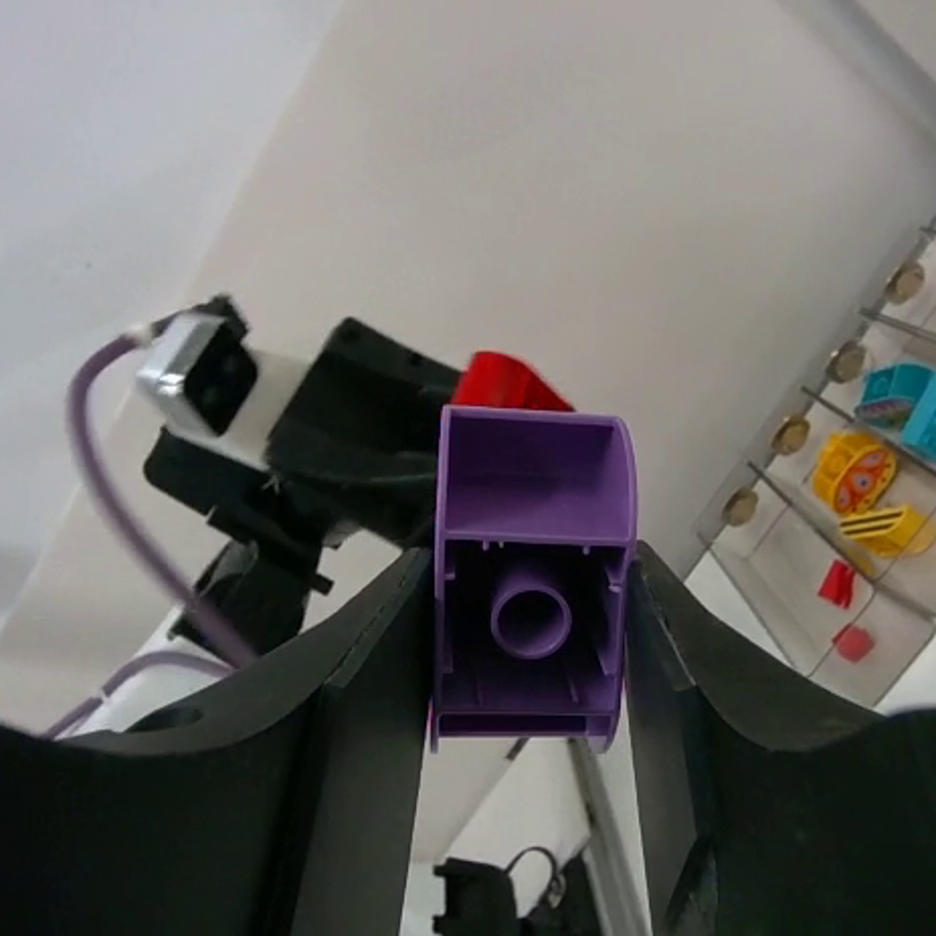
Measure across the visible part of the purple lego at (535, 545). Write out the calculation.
Real size ≈ 5.5 cm
Edges: (531, 734), (538, 411)
Size in pixels = sqrt((538 - 531)^2 + (734 - 411)^2) = 323 px
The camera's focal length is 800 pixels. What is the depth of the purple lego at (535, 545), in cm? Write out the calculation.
Depth = focal length * real size / size in pixels = 800 * 5.5 / 323 = 13.6 cm
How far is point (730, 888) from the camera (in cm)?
6.2
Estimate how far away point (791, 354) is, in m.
0.84
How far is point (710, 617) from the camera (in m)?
0.10
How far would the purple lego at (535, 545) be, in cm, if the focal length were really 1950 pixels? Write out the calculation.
Depth = focal length * real size / size in pixels = 1950 * 5.5 / 323 = 33.2 cm
